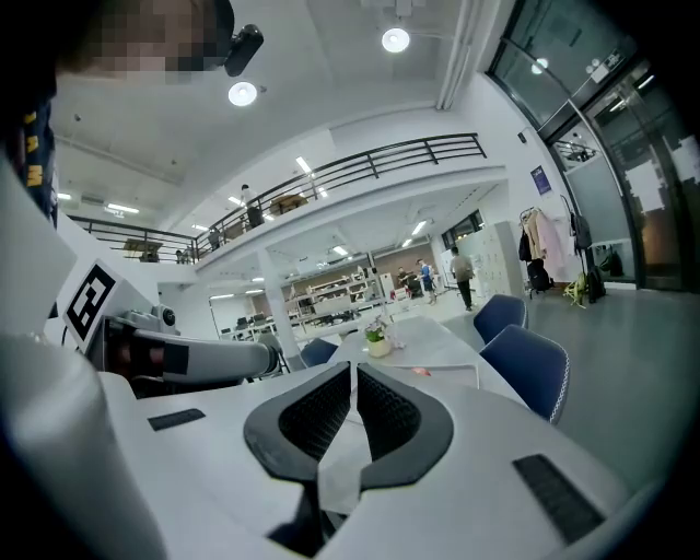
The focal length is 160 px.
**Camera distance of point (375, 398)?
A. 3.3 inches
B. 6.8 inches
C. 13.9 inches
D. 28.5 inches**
A

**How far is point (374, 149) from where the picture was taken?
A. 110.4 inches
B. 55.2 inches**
A

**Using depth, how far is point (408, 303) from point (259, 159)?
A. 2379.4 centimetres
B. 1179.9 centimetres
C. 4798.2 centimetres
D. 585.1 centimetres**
D

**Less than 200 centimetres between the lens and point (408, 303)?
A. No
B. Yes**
A

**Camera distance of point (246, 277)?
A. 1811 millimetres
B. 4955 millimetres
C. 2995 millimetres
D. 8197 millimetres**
B

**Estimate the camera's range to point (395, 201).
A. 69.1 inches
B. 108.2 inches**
B

